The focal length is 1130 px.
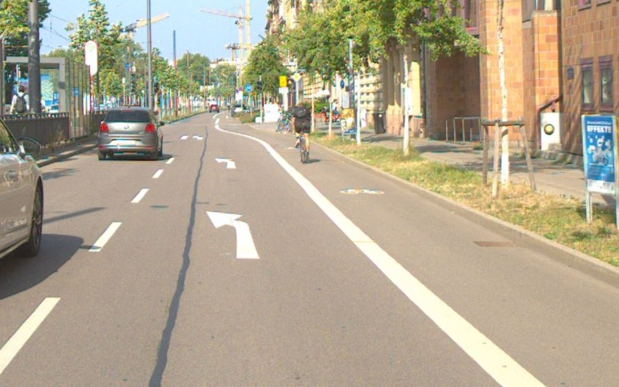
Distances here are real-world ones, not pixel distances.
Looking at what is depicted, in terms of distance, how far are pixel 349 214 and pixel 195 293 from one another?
7.26m

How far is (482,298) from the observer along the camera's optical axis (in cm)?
955

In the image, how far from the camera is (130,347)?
290 inches

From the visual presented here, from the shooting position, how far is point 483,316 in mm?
8864

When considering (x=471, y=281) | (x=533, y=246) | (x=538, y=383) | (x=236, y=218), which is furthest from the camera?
(x=236, y=218)

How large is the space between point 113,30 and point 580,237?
39.0 meters

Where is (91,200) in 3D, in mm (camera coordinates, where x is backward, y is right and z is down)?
(-18281, -3544, 120)

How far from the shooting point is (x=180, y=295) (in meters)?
9.36

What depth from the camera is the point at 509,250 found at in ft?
42.6

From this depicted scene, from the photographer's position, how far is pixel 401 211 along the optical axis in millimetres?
17119

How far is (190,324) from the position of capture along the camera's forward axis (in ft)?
26.7

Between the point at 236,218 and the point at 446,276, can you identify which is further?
the point at 236,218

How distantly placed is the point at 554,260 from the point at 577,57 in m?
13.3

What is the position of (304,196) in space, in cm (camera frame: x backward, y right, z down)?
(-1978, -10, 4)

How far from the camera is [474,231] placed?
14.7 meters

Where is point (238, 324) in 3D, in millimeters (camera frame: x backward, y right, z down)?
(-8257, -514, 896)

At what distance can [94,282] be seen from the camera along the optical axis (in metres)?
9.95

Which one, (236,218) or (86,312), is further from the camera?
(236,218)

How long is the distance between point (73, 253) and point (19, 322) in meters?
3.61

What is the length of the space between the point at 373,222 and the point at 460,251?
2.98m

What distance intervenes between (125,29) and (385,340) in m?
43.4

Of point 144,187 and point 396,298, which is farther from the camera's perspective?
point 144,187

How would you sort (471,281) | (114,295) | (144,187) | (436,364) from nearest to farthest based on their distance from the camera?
(436,364), (114,295), (471,281), (144,187)
